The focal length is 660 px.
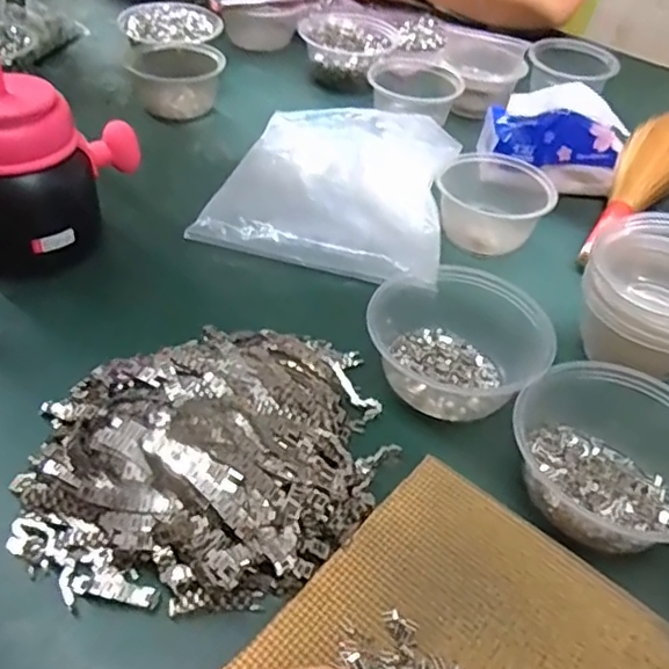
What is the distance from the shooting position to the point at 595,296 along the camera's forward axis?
0.524 meters

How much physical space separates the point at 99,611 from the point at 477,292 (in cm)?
40.5

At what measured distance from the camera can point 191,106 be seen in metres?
0.788

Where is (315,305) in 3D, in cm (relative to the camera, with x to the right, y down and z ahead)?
(-1.7, -2.7, 61.8)

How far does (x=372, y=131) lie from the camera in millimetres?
727

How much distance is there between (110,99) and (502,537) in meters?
0.695

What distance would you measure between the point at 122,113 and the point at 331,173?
0.927 ft

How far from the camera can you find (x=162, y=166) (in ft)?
2.301

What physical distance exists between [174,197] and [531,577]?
48.1 cm

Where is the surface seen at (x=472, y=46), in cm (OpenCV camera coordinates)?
(17.8, -37.0, 85.5)

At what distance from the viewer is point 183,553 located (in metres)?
0.379

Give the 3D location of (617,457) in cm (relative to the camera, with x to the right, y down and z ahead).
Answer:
(20.4, 8.9, 48.2)

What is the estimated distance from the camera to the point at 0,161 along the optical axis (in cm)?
51.0

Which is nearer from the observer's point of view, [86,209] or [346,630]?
[346,630]

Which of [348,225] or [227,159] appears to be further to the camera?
[227,159]

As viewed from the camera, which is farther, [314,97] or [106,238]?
[314,97]

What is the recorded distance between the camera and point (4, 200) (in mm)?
533

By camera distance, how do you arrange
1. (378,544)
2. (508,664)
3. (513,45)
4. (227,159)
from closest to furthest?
(508,664)
(378,544)
(227,159)
(513,45)

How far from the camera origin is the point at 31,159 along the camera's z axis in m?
0.522

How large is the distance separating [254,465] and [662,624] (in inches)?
10.15

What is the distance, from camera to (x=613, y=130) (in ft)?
2.329

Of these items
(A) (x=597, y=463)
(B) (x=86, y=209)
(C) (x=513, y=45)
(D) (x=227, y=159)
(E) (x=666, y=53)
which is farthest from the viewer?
(E) (x=666, y=53)

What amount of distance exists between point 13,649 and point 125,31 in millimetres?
723
